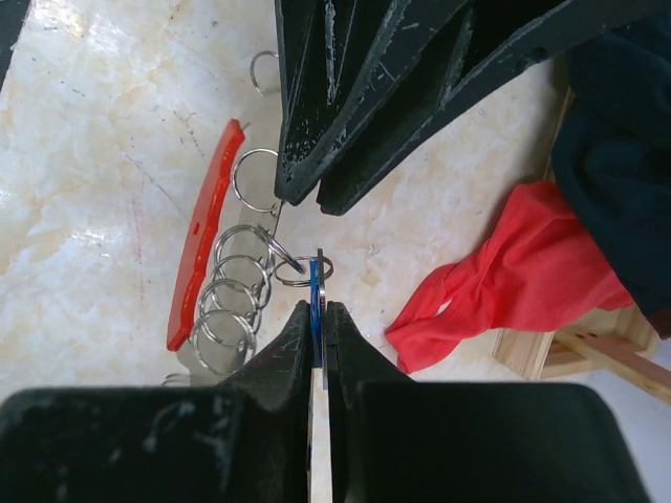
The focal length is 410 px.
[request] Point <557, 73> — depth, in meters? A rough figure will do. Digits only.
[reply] 0.38
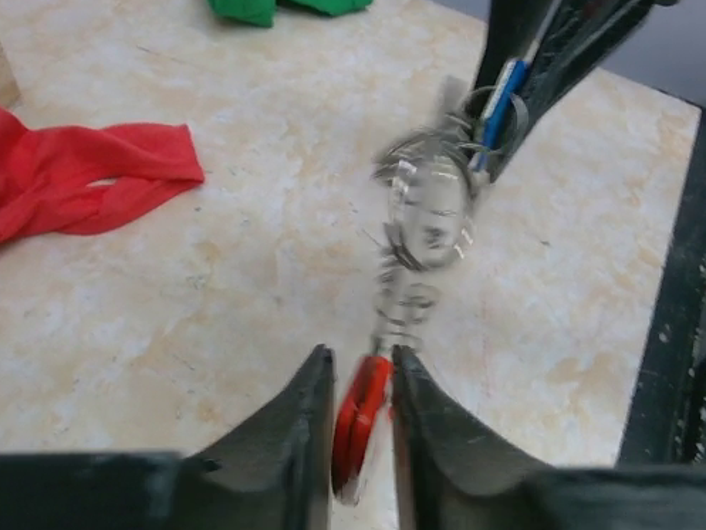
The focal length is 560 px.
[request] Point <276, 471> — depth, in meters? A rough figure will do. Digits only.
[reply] 0.07
